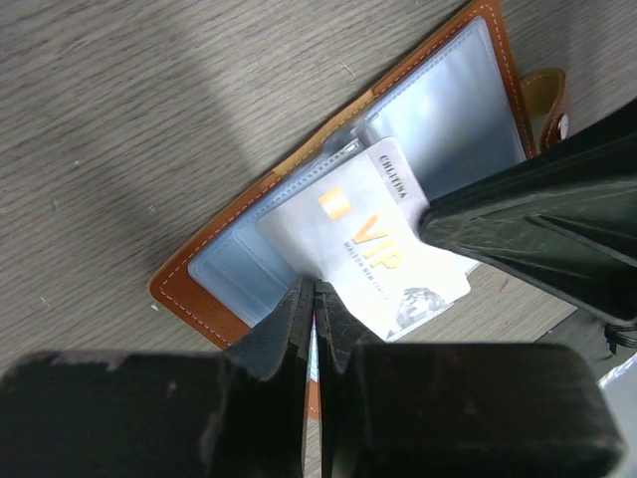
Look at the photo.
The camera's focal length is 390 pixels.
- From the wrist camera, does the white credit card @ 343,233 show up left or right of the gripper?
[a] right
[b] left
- a
